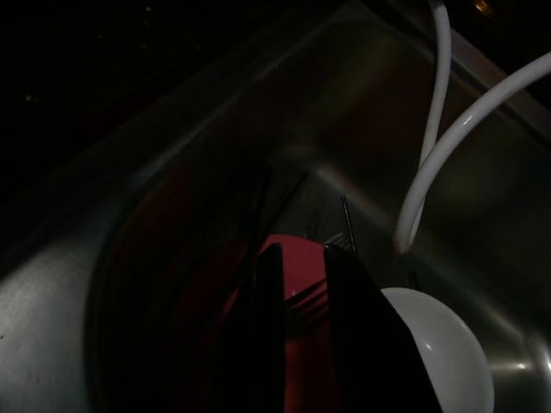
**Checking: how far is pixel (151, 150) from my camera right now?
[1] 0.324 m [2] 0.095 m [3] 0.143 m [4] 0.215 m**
3

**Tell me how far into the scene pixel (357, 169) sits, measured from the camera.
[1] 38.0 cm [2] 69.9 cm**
1

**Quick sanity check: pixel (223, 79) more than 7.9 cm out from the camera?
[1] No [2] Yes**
2

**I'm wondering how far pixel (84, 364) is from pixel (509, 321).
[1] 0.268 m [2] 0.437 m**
2

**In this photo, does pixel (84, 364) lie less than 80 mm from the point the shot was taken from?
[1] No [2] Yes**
1

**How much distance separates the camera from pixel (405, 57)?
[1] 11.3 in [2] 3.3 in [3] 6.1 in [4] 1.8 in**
1

